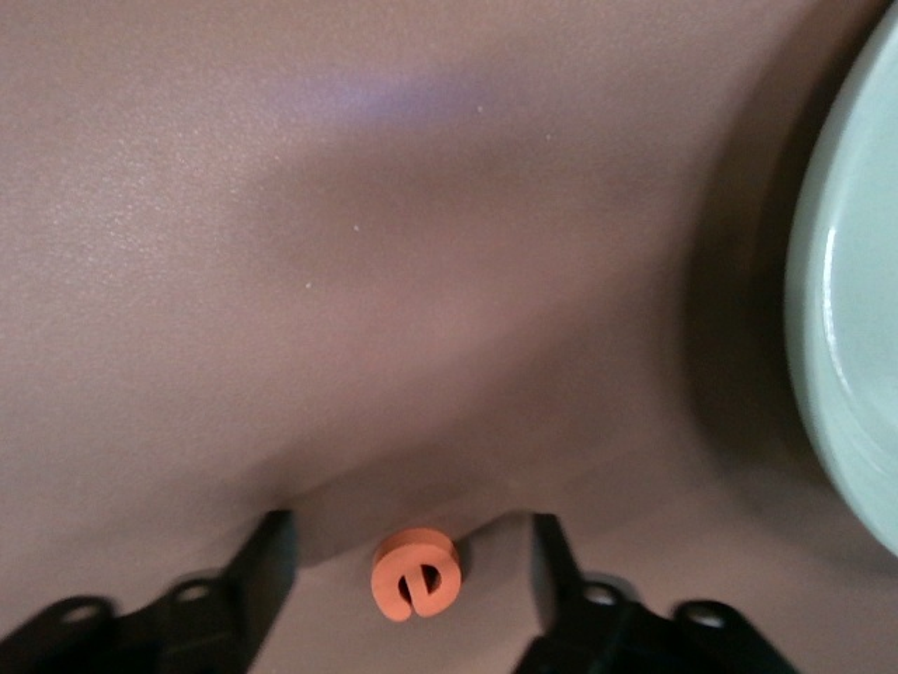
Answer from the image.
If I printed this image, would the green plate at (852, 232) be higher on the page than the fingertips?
yes
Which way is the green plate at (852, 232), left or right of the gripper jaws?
right
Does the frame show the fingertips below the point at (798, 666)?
no
